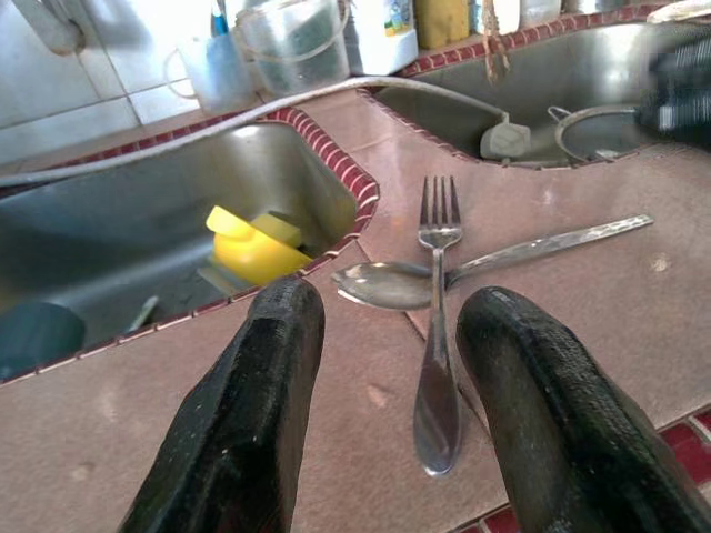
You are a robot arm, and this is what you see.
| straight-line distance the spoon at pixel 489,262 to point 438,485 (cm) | 11.5 |
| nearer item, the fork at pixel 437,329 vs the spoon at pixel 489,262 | fork |
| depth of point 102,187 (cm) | 48.4 |
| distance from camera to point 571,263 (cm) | 21.3 |
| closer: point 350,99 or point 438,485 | point 438,485 |
